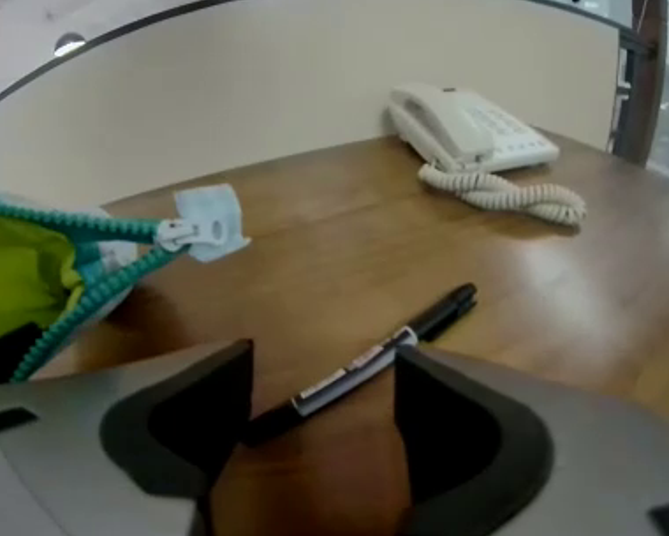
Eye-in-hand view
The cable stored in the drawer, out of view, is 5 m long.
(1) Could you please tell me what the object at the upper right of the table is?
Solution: A white corded desk phone
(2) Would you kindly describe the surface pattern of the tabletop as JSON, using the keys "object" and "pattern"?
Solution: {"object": "tabletop", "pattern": "brown wood grain"}
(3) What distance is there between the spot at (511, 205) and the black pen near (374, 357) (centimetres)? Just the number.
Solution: 17.2
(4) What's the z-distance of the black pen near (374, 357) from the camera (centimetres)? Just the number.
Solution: 12.7
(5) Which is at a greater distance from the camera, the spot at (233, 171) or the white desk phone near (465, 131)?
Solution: spot at (233, 171)
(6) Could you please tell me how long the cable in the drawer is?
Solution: 5 m
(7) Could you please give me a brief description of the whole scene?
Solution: A gripper with black-tipped jaws is positioned over a brown wooden table, with a black and grey marker lying between the jaws. A white corded phone sits towards the back right, and a yellow-green item with teal zipper edging is on the left. A pale partition stands behind the table.
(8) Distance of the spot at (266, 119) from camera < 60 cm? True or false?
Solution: true
